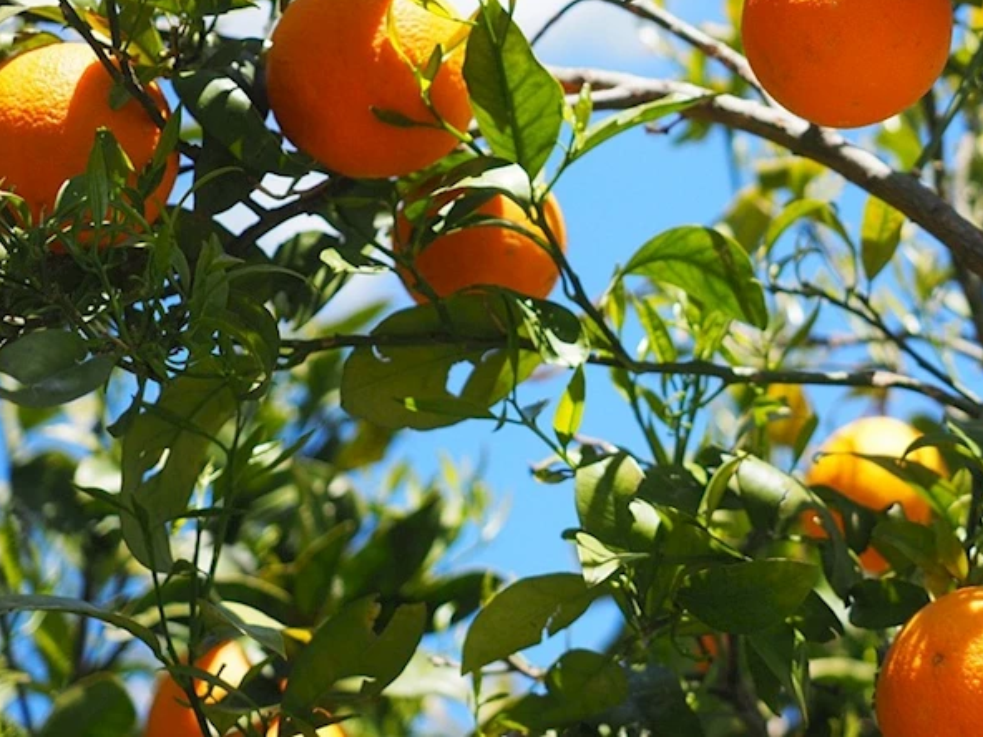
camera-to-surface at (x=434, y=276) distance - 100.9cm
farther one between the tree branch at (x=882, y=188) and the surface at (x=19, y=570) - the surface at (x=19, y=570)
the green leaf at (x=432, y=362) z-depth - 97.9cm
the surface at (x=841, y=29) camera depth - 86.1cm
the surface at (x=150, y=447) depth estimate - 94.3cm
